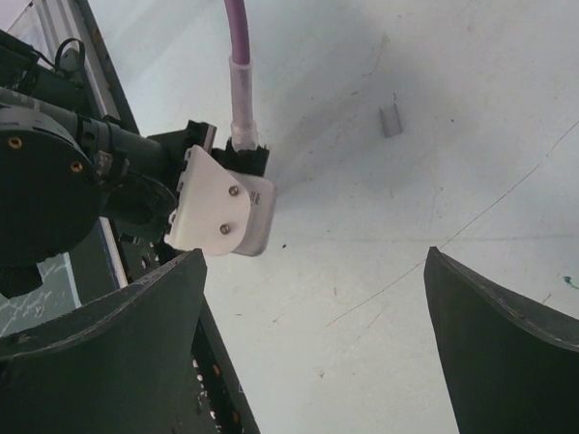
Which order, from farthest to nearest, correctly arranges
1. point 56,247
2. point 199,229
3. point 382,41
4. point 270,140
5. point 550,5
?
point 270,140 > point 382,41 > point 550,5 > point 199,229 > point 56,247

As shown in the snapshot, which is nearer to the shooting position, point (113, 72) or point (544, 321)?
point (544, 321)

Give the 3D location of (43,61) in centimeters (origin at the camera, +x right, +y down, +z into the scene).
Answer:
(-37.4, -23.8, 65.6)

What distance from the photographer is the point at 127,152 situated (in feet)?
0.82

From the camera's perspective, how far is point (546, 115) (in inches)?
10.66

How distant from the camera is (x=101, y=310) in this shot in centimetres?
9.4

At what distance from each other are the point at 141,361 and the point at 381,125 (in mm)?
283

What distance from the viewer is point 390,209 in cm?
31.6

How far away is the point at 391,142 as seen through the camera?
328 millimetres

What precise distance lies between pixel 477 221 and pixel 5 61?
0.50 metres

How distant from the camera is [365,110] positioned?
346mm

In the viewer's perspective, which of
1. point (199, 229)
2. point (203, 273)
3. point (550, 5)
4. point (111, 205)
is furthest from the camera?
point (550, 5)

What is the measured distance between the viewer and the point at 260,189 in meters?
0.21

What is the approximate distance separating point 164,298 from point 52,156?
90mm

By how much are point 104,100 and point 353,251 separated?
405 mm

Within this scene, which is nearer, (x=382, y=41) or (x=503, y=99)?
(x=503, y=99)

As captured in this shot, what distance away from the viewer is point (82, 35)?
61.9cm

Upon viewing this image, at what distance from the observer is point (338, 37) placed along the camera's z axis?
0.38 meters

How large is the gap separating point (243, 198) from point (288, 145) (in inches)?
7.18

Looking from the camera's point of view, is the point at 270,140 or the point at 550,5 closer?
the point at 550,5

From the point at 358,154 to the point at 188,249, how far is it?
0.598ft

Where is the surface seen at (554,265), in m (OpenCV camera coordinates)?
(0.167, 0.030, 0.250)

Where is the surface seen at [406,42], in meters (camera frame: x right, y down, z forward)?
(0.098, -0.147, 0.341)
